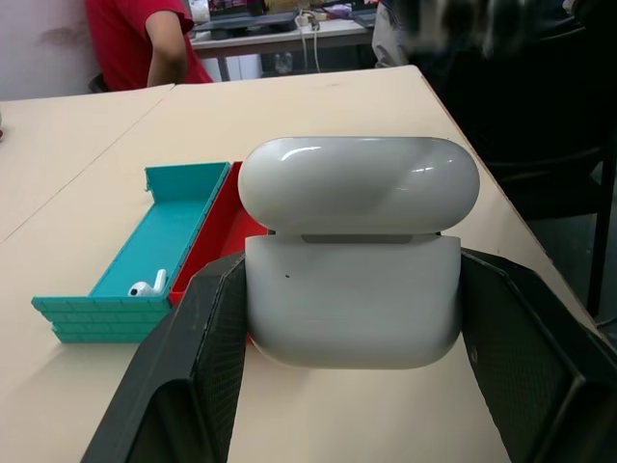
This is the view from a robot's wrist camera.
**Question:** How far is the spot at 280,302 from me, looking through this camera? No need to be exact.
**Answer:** It's 8 cm away.

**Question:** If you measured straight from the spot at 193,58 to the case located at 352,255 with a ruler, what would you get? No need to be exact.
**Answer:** Just about 111 cm.

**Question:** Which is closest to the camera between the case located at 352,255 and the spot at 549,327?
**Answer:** Going with the spot at 549,327.

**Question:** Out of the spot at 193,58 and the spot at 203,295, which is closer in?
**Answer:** The spot at 203,295 is closer.

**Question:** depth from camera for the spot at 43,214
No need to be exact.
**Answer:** 38 cm from the camera.

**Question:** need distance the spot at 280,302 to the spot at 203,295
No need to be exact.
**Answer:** 2 cm or so.

